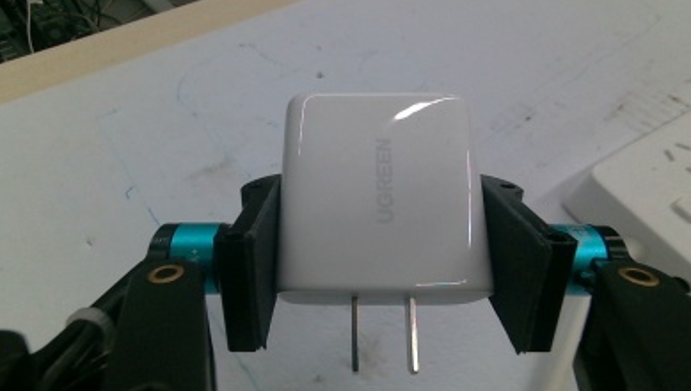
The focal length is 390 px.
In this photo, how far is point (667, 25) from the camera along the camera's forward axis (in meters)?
0.349

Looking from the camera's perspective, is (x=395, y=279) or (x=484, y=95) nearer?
(x=395, y=279)

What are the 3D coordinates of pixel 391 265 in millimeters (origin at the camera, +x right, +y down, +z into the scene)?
(11, 16, 90)

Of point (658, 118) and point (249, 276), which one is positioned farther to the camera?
point (658, 118)

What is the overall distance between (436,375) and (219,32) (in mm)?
286

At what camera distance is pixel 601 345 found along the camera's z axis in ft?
0.228

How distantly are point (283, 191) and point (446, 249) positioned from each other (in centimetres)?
4.3

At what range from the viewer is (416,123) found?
0.104 meters

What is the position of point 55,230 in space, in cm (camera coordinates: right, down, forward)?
(-15.2, 1.8, 20.0)

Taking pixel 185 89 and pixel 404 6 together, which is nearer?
pixel 185 89

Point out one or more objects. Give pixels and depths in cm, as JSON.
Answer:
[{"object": "white charger", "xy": [379, 201], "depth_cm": 9.5}]

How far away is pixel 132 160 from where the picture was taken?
0.749 ft

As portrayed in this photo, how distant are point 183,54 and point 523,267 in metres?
0.289

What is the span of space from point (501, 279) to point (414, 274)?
20mm

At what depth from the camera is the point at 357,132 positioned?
0.335ft

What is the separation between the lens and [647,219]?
7.42 inches

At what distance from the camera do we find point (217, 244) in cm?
7.5

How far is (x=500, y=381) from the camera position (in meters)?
0.170
